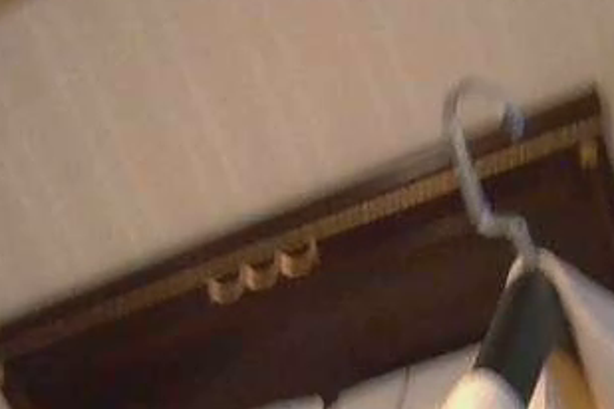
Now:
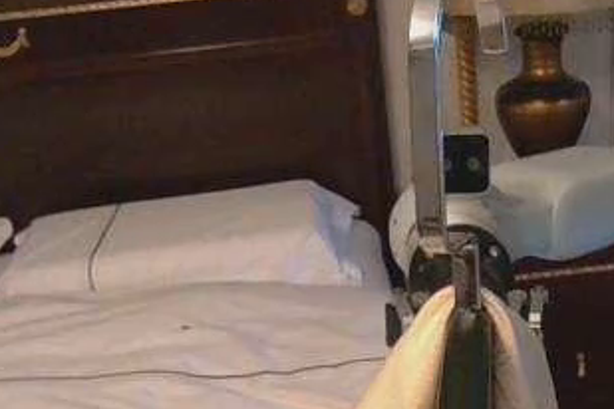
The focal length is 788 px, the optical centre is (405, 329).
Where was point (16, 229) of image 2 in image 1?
[327, 404]
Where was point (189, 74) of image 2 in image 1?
[451, 251]
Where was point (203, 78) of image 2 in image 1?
[464, 252]
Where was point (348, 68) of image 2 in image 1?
[592, 212]
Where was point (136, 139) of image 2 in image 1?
[415, 317]
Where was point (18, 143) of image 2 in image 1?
[322, 341]
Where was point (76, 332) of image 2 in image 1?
out of view
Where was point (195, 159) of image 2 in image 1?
[468, 324]
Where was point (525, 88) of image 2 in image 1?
out of view
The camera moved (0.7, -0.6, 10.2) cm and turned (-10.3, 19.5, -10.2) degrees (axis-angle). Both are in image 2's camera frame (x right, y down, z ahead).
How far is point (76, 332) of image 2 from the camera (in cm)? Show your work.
In image 1: out of view, so can't triangulate
Depth ≈ 125.2 cm
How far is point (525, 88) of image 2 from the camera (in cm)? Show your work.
In image 1: out of view, so can't triangulate
Depth ≈ 171.0 cm
